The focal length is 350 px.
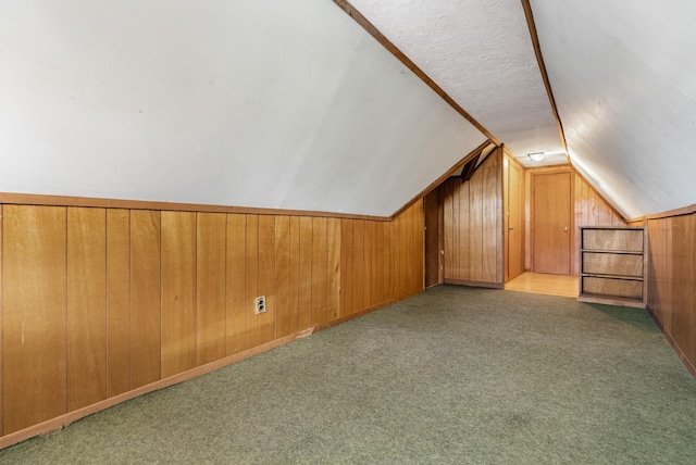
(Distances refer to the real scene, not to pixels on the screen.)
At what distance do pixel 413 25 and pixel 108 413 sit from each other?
2.34 metres

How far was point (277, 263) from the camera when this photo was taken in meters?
2.46

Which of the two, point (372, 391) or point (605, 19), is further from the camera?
point (372, 391)

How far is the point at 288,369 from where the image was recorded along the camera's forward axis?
2045mm

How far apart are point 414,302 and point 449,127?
183cm

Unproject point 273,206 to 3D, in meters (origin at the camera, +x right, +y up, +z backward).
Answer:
(-0.50, 0.17, -2.39)

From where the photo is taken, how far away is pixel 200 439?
4.52 feet

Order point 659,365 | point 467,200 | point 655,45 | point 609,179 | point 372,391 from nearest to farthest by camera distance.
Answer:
1. point 655,45
2. point 372,391
3. point 659,365
4. point 609,179
5. point 467,200

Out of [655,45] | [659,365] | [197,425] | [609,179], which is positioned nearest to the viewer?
[655,45]

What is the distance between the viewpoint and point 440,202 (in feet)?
17.2

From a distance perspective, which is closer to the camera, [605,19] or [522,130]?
[605,19]

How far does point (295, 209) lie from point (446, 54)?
54.9 inches

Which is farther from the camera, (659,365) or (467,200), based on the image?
(467,200)

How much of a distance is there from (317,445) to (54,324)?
118 cm

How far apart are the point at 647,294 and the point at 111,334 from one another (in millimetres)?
4460

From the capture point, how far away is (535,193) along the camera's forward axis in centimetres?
615

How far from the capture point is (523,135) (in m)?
4.02

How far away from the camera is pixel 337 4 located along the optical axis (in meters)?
1.54

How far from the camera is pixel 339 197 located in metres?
2.79

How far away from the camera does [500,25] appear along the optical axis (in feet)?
6.04

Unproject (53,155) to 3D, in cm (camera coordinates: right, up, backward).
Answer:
(-109, 28, -132)

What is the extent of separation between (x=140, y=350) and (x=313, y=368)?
0.90 meters

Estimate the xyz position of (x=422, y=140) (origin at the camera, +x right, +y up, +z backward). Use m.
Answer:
(0.61, 0.75, -2.91)
